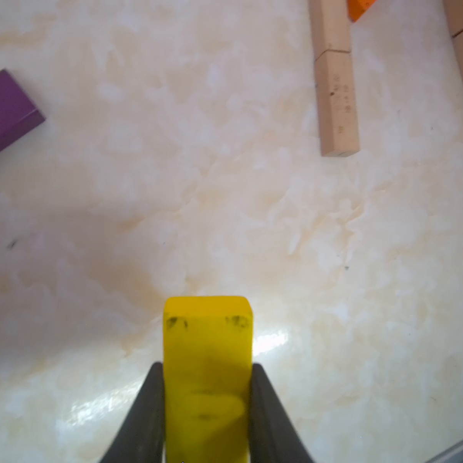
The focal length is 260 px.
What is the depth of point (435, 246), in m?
0.234
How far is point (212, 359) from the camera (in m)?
0.083
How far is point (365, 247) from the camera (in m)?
0.217
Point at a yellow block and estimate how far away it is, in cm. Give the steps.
Location: (208, 326)
Endpoints: (164, 379), (250, 379)
Size in the image = 250 − 164 = 86 px
Physical size ≈ 2.8 cm
Distance = focal length × physical size ÷ size in the image = 260 × 2.8 ÷ 86 = 8.5 cm
